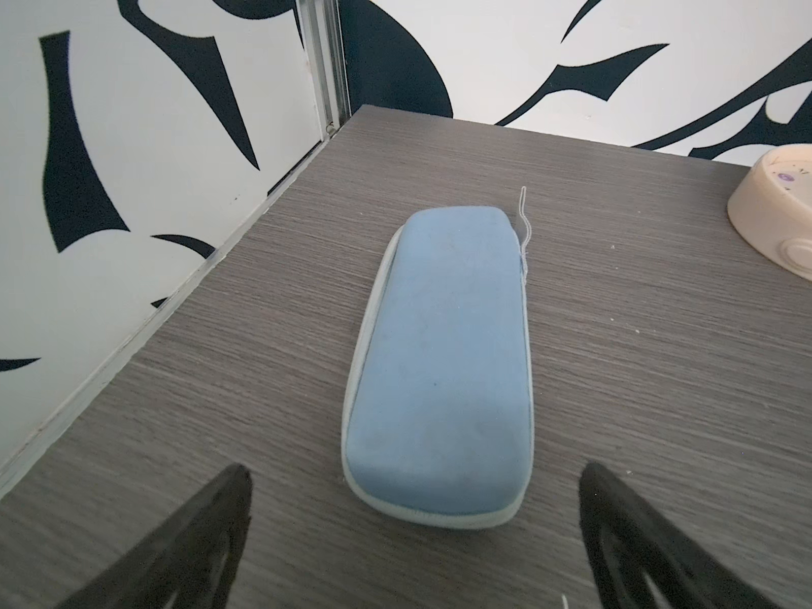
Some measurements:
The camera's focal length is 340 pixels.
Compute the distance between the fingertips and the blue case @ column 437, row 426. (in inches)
1.5

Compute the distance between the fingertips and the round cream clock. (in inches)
12.5

